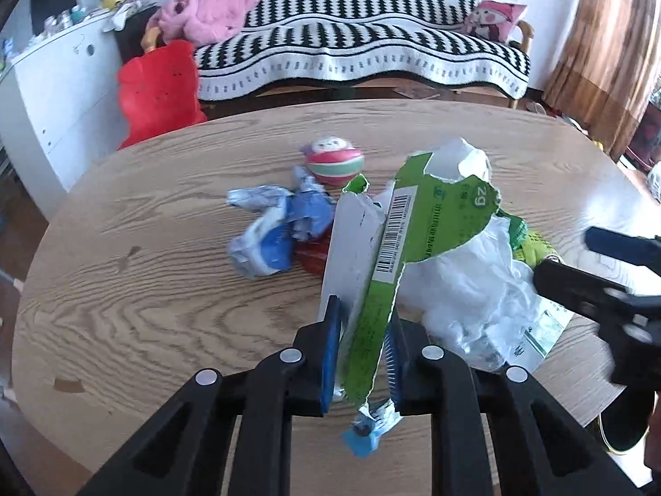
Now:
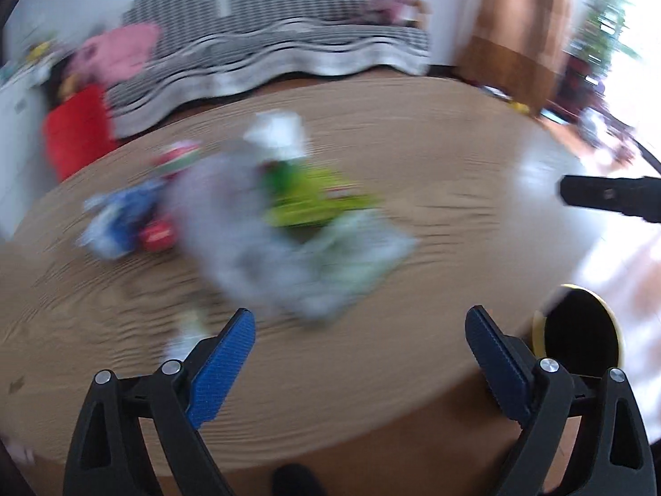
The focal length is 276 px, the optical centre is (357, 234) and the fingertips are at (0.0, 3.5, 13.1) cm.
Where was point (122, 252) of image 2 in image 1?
[276, 269]
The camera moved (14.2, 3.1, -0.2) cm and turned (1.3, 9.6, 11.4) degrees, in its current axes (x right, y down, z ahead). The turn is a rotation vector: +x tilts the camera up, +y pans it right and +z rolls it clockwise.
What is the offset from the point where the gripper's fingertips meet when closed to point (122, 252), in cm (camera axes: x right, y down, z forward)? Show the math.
Match in image 1: (276, 269)
Lens distortion: too large to triangulate
Depth ~ 20.7 cm
Right of the camera ~ -24.3 cm
Down from the camera ~ 1.9 cm
Offset = (right, down, depth) - fingertips = (-24.3, 1.9, 20.7) - (0.0, 3.5, 13.1) = (-24.3, -1.6, 7.6) cm
If I closed now, would that point be between the fingertips? no
